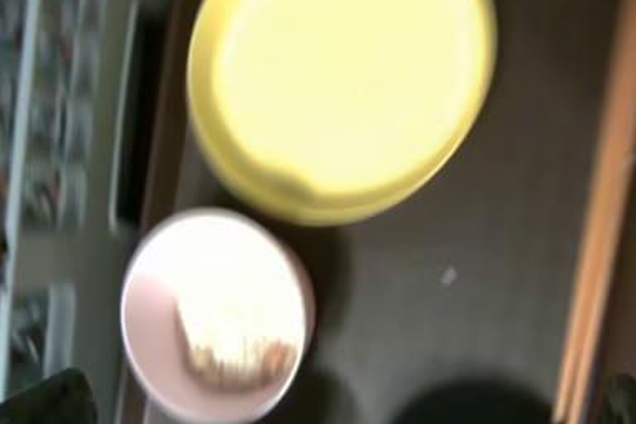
The bowl @ (209, 250) is placed, relative to the yellow plate @ (342, 43), to the left in this shot.
the on-screen vertical direction for getting the brown tray @ (434, 356) to the bowl @ (209, 250) is up
In the image, the sideways direction toward the brown tray @ (434, 356) for the gripper is right.
Toward the yellow plate @ (342, 43), the brown tray @ (434, 356) must move in the image in this vertical direction: up.
